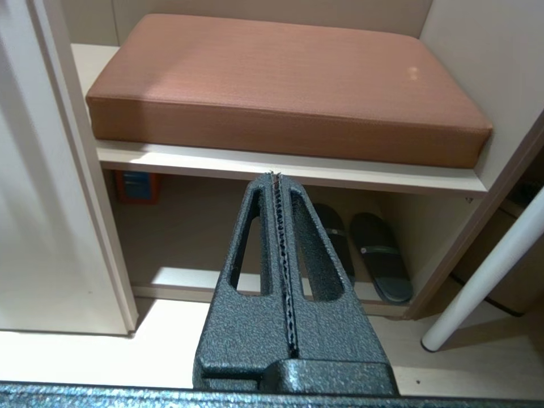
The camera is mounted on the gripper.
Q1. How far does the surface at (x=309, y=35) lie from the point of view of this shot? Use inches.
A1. 33.2 inches

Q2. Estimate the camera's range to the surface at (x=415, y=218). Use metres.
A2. 0.876 metres

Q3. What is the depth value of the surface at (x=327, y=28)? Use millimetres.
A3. 899 millimetres

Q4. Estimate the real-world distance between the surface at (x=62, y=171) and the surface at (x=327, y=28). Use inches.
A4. 27.8 inches

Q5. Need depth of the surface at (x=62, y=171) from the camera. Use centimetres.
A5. 48.0 centimetres

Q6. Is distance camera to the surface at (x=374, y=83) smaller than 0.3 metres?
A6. no

